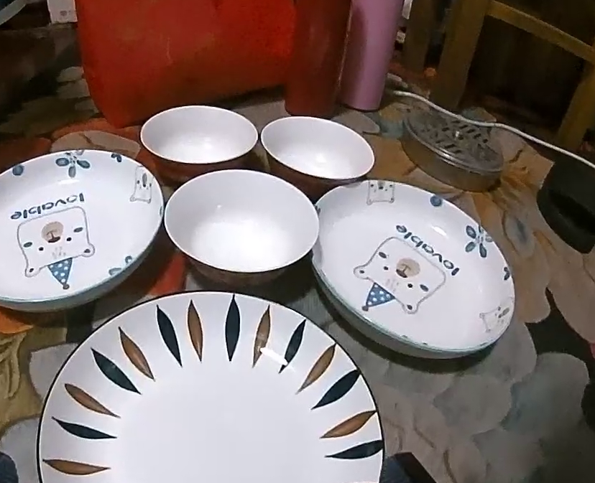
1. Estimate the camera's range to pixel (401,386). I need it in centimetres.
The camera is 30.5 cm from pixel (401,386).
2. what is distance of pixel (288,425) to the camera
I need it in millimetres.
Pixel (288,425) sits about 262 mm away.
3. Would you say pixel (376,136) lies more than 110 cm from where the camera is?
no
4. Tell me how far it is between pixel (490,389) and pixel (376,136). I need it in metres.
Roughly 0.352 m in a straight line.
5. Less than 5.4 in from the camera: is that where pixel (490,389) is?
no
